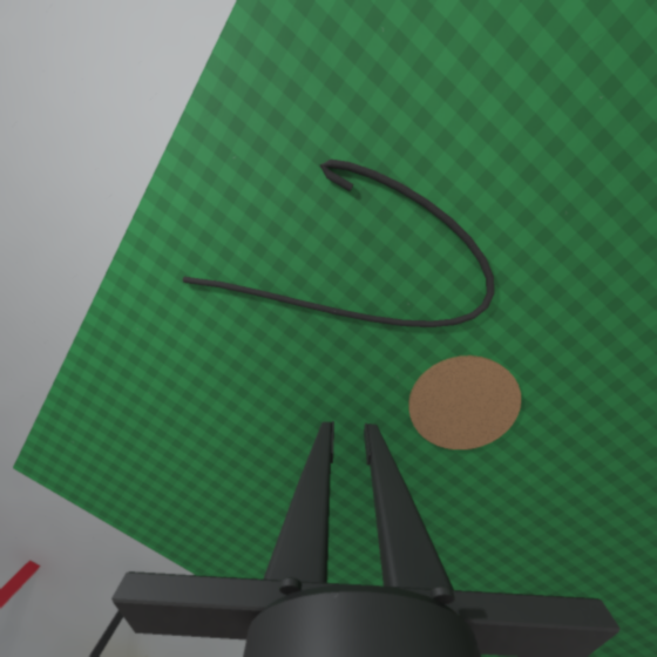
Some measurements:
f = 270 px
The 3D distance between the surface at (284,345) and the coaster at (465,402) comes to 171mm.
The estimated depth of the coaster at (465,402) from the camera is 240mm.
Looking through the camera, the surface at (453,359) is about 229mm away.
